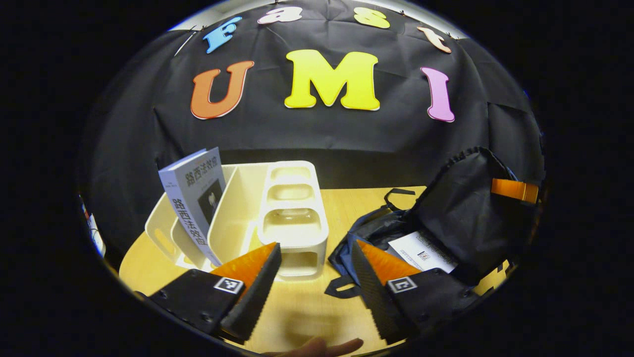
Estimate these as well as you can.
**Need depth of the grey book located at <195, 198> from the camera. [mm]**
Approx. 191 mm.

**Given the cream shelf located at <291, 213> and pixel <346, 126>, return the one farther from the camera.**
Pixel <346, 126>.

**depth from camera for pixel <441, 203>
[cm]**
Approx. 24.1 cm.

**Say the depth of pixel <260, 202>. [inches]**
Approx. 15.0 in.

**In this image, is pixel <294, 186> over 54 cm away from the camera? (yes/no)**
No.

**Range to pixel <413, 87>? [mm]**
Approx. 429 mm.

